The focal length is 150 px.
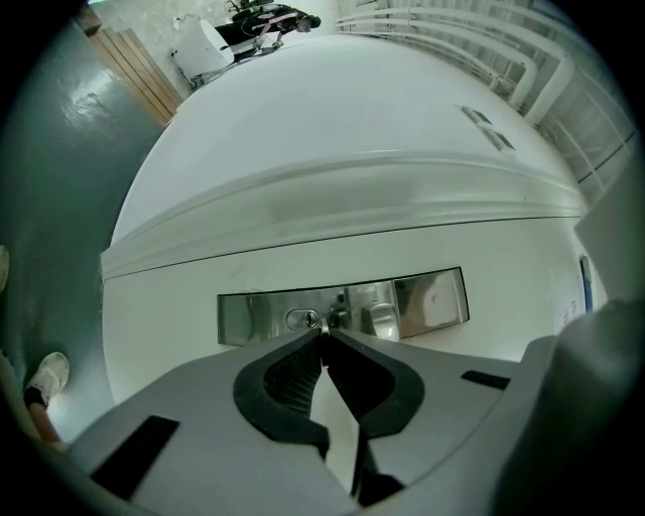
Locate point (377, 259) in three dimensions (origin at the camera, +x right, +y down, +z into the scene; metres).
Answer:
(0.065, 0.004, 0.171)

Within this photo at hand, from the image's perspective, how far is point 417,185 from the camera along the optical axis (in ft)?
0.569

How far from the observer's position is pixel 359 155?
0.184 m

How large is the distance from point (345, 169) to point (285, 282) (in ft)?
0.535

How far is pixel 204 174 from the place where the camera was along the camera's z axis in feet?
0.749

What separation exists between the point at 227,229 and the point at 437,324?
11.87 inches

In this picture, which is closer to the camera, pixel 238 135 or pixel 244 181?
pixel 244 181

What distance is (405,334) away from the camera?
144 mm

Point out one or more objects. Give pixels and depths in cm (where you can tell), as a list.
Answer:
- small metal key (325, 326)
- shoe (45, 376)
- silver lock plate (343, 305): 15.6 cm

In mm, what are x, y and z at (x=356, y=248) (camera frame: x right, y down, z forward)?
(41, -9, 178)

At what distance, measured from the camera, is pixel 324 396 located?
13.9 centimetres

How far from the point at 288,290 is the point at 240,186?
0.169m

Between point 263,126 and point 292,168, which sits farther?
point 263,126

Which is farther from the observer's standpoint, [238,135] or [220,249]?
[238,135]

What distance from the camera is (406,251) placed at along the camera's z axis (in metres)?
0.169

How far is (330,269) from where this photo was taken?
0.175 meters

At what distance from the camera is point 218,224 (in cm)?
20.1
